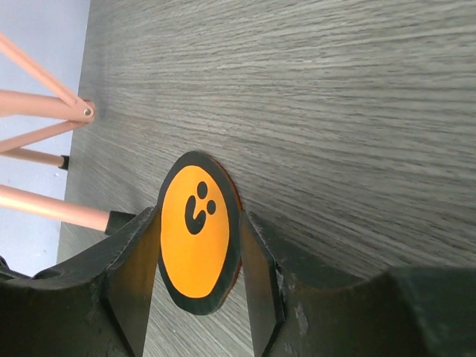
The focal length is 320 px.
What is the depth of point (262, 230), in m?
0.112
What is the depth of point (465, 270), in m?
0.034
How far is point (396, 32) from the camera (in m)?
0.105
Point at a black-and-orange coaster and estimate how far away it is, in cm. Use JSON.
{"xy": [198, 197], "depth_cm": 17.9}
